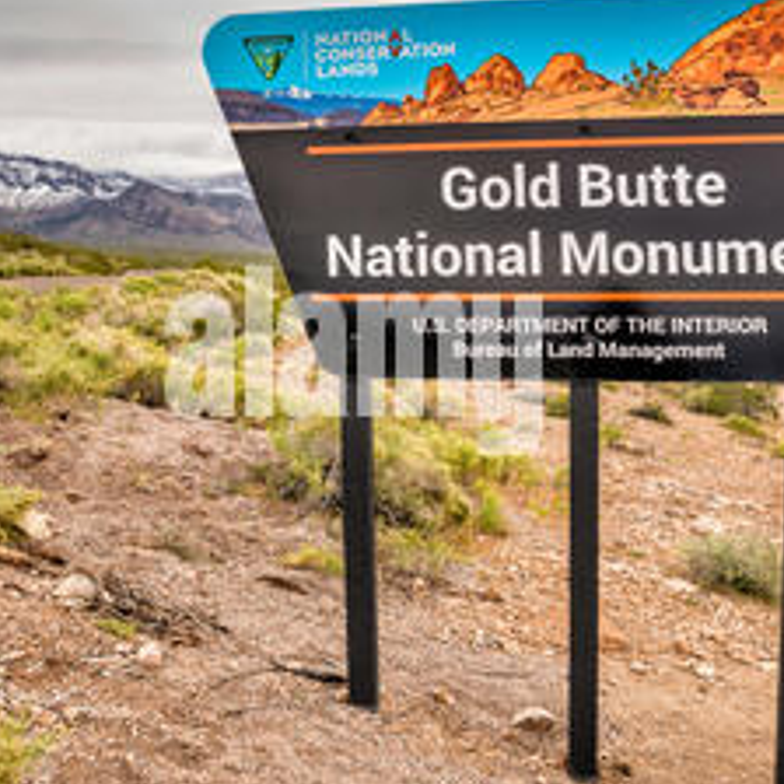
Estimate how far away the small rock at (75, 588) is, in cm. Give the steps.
Edge pixels: (52, 592), (99, 592)
True span: about 23.1 cm
Span in the image = 99 - 52 = 47 px
Focal length: about 940 px
Depth = focal length * true span / span in the image = 940 * 23.1 / 47 = 462.0 cm
